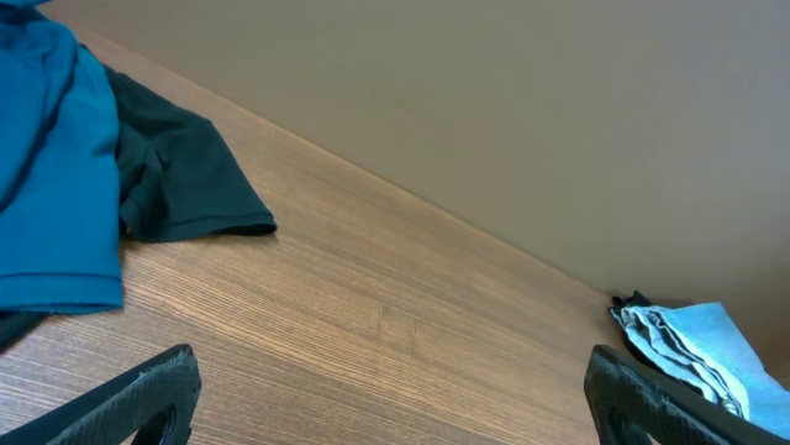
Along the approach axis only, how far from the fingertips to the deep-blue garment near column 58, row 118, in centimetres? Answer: 26.7
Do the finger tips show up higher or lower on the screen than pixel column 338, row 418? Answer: higher
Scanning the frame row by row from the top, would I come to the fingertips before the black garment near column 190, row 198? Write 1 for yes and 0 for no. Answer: 0
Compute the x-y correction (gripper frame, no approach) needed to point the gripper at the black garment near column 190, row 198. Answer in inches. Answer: left: 7.3 and down: 2.6
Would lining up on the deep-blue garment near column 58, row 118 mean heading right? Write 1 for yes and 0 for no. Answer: 0
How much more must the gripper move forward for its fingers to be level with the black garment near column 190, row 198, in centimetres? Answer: 26.3
